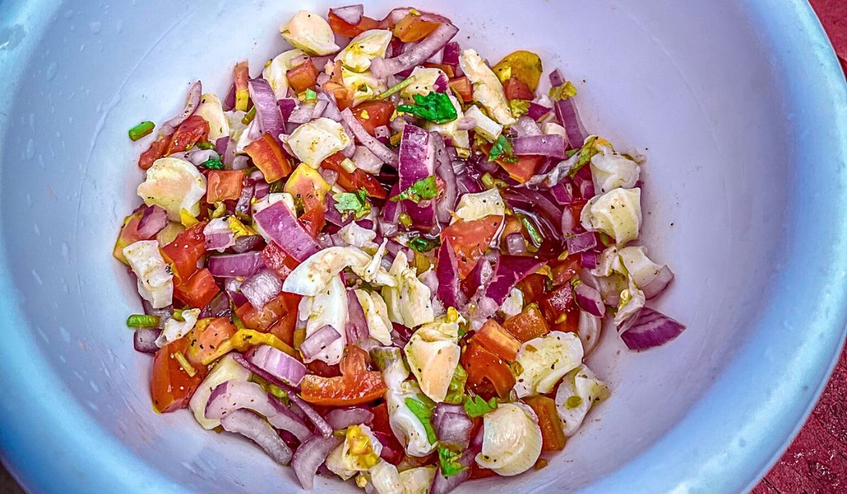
[INFO] the diced tomato at column 346, row 383 overall length: 2.9 cm.
[INFO] the green herb bit at column 431, row 108 overall length: 2.3 cm.
[INFO] the diced red onion at column 255, row 404 overall length: 3.6 cm.
[INFO] the green herb bit at column 431, row 108 grip opening: 1.2 cm.
[INFO] the green herb bit at column 431, row 108 camera depth: 35.5 cm.
